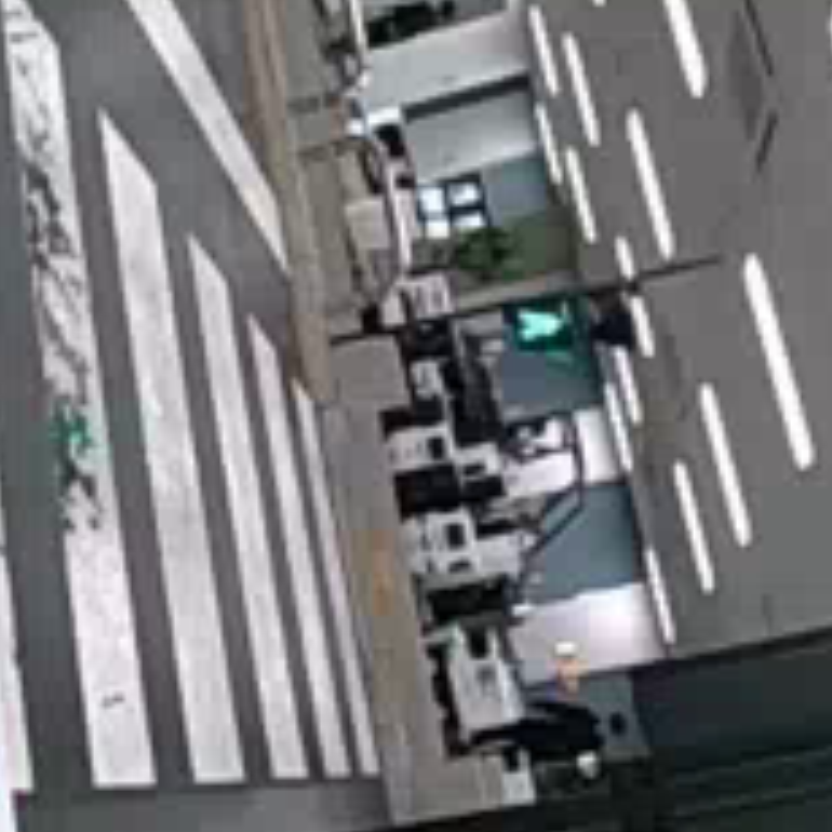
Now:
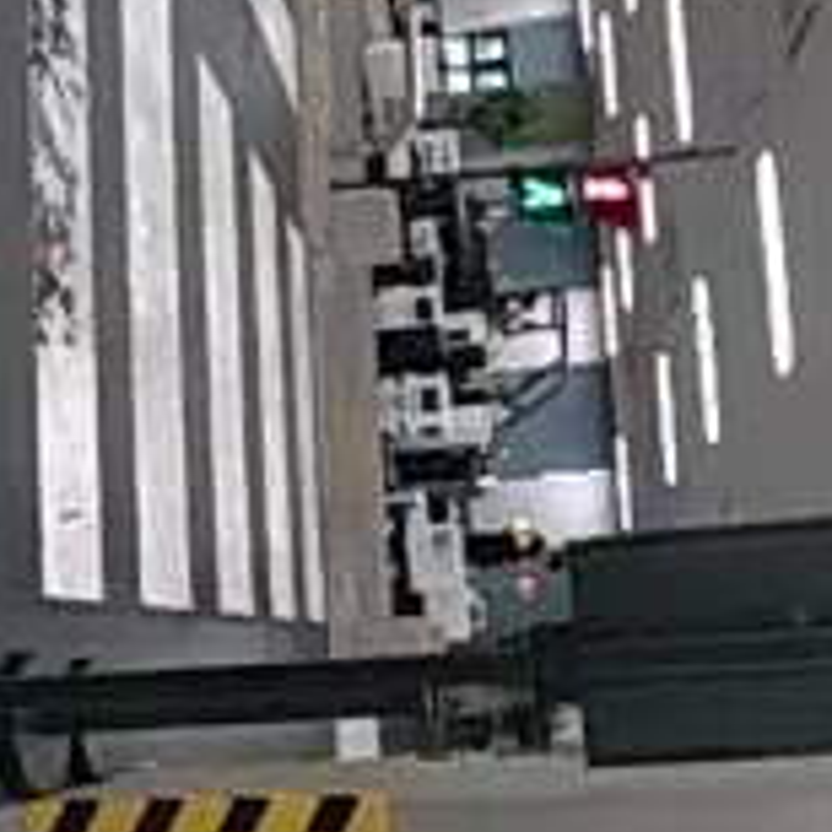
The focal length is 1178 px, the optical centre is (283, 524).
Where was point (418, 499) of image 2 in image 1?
[456, 636]
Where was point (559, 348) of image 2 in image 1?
[574, 469]
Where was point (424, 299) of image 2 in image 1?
[435, 438]
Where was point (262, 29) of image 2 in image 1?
[245, 204]
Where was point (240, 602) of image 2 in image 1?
[292, 765]
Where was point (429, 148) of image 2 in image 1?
[420, 293]
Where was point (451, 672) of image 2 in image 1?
[528, 822]
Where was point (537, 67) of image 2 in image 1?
[512, 204]
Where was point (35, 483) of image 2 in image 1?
[75, 673]
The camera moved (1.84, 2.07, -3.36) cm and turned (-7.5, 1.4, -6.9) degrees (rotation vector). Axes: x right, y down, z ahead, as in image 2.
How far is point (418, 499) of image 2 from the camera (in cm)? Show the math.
Same point in image 1: (456, 636)
Lens distortion: small
Corrected for the turn = (456, 636) rotated by (7.5, -1.4, 6.9) degrees = (421, 500)
Parallax in x = 421 - 418 = 3 px, too small to triangulate
Estimated depth: about 951.4 cm
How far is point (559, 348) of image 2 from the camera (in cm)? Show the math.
Same point in image 1: (574, 469)
Lens distortion: small
Corrected for the turn = (574, 469) rotated by (7.5, -1.4, 6.9) degrees = (561, 348)
Parallax in x = 561 - 559 = 2 px, too small to triangulate
Estimated depth: about 906.1 cm
